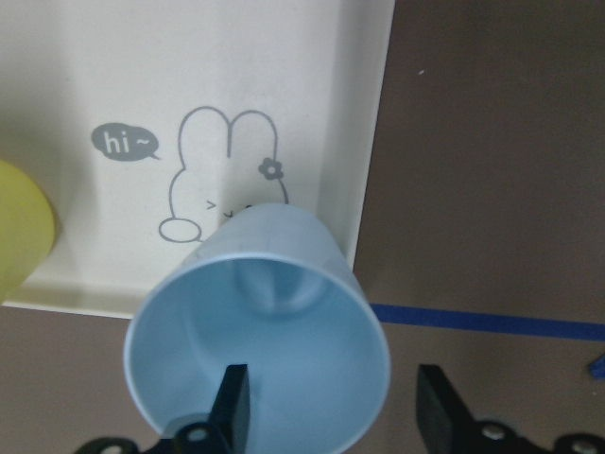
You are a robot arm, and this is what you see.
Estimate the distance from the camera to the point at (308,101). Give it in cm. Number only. 17.9
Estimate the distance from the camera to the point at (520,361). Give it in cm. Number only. 22.3
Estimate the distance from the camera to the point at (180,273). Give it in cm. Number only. 11.8
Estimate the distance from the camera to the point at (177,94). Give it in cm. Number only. 17.9
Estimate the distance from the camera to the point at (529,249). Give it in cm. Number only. 20.1
